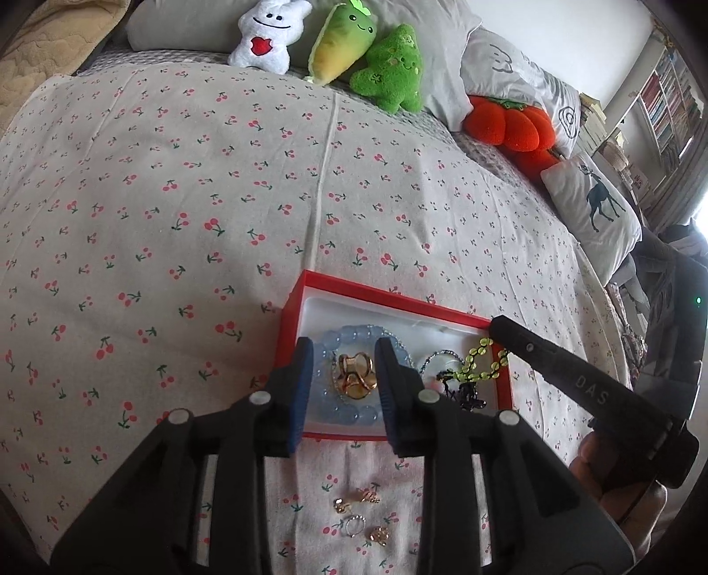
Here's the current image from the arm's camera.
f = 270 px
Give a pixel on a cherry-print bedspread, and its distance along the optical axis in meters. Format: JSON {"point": [177, 199], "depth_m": 0.194}
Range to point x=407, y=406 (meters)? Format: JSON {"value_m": 0.072}
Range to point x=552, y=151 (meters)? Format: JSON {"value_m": 0.671}
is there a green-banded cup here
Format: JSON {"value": false}
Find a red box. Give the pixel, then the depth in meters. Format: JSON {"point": [376, 294], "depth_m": 0.172}
